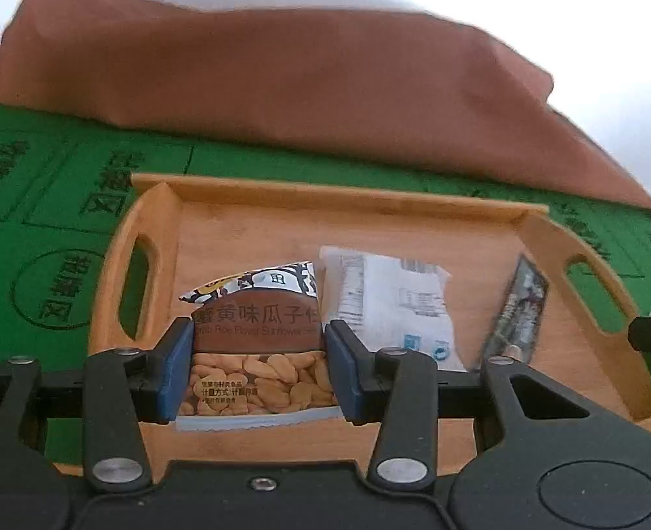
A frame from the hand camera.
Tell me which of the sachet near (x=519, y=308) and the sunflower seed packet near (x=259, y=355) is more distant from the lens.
The sachet is the more distant one.
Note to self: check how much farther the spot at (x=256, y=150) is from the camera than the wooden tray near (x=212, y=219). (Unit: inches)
4.8in behind.
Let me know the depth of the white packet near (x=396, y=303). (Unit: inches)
Looks like 11.1in.
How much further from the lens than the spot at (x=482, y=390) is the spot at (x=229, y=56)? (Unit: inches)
Approximately 14.8in.
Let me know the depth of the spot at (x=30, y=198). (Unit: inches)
13.8in, roughly.
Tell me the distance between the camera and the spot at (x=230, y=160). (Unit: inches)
18.0in, roughly.
